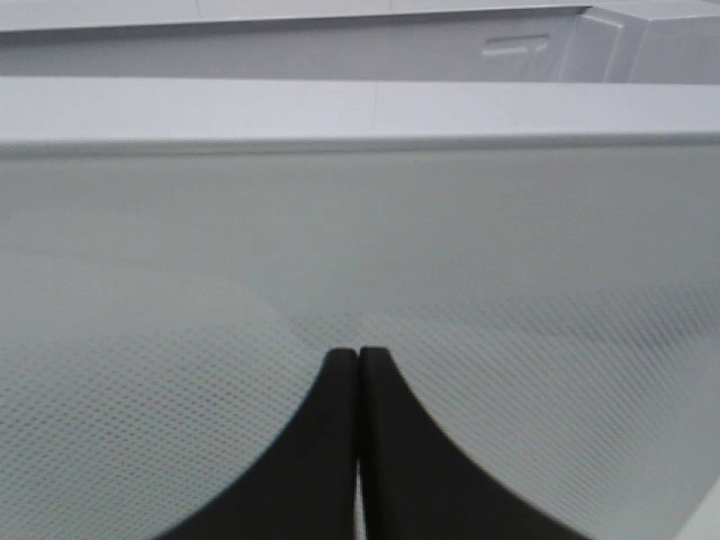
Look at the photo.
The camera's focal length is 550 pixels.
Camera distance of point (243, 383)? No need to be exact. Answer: Around 12 cm.
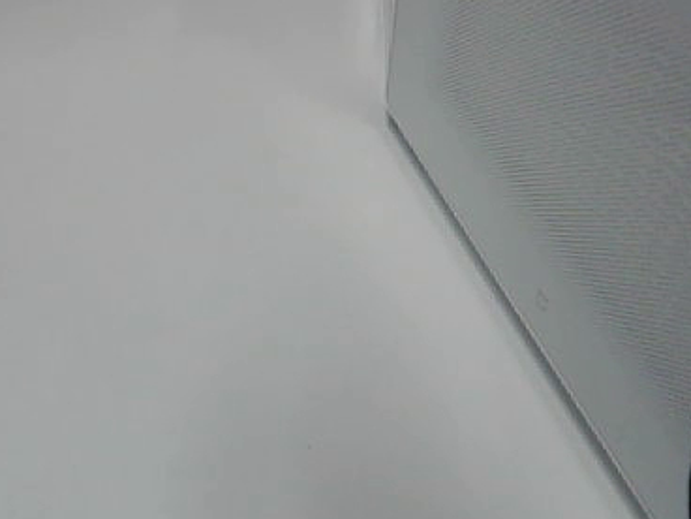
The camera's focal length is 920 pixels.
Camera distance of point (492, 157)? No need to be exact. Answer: Around 42 cm.
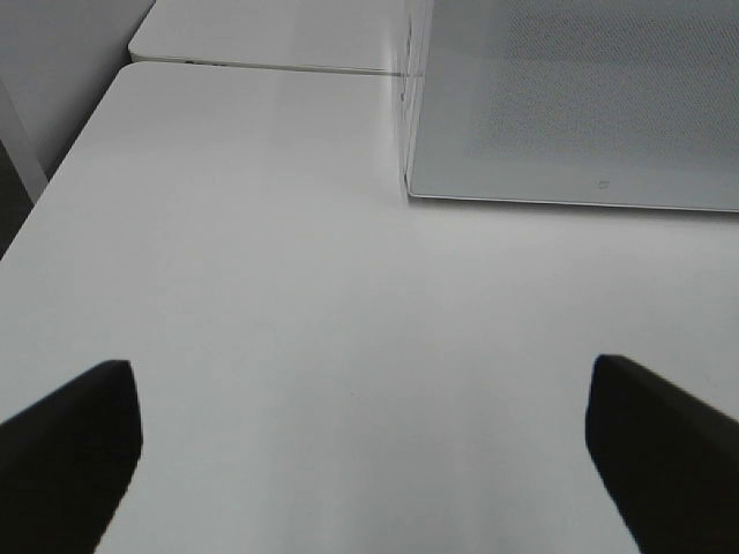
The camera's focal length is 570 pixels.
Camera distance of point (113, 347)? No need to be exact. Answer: Around 40 cm.
